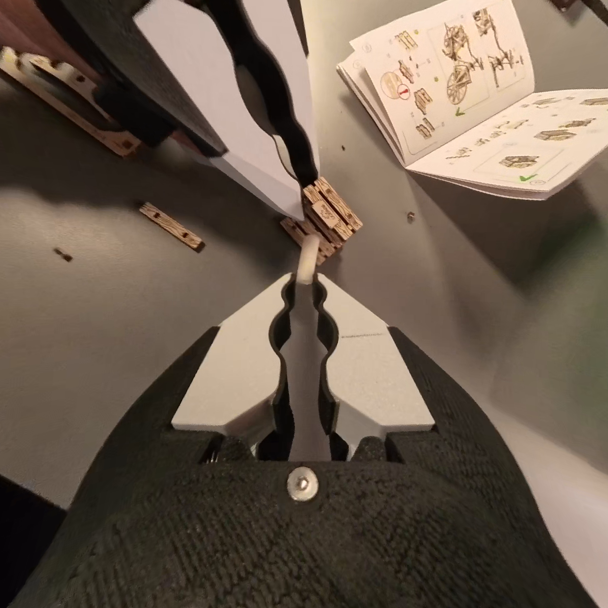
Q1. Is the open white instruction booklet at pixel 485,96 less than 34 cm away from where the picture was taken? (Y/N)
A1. Y

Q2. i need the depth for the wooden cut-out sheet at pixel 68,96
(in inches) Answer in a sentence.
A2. The wooden cut-out sheet at pixel 68,96 appears at a camera distance of 5.7 in.

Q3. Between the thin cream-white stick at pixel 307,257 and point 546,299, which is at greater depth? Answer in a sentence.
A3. Checking the thin cream-white stick at pixel 307,257 against point 546,299, the farther from the camera turns out to be point 546,299.

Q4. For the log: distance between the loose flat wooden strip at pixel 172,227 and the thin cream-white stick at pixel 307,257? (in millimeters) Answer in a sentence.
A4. The Euclidean distance from the loose flat wooden strip at pixel 172,227 to the thin cream-white stick at pixel 307,257 measures 76 mm.

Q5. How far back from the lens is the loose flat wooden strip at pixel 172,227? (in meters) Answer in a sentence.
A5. The distance between the lens and the loose flat wooden strip at pixel 172,227 is 0.146 m.

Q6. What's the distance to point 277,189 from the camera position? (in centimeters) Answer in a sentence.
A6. Measured from the camera, point 277,189 is 13.0 cm away.

